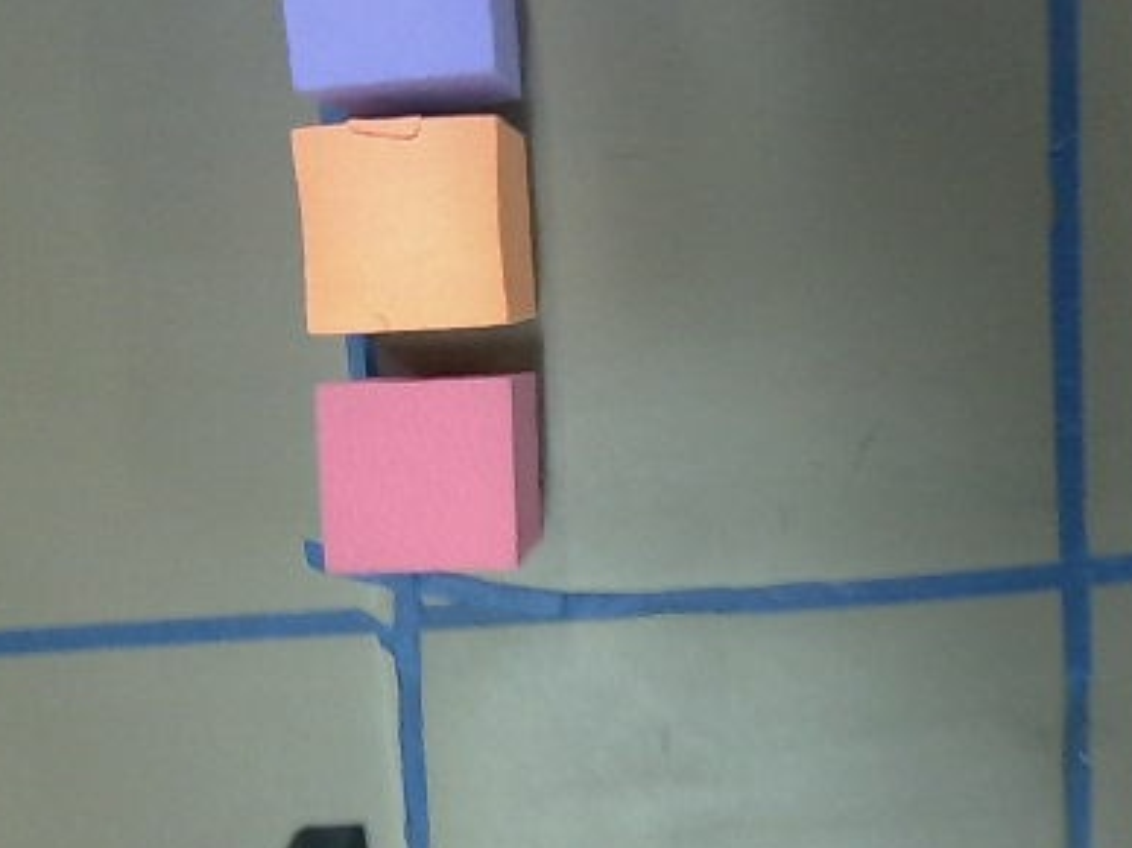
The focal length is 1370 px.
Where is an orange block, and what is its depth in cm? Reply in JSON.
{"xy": [416, 203], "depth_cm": 38.9}
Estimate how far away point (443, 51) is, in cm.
37.7
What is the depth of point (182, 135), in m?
0.445
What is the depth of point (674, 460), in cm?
46.4
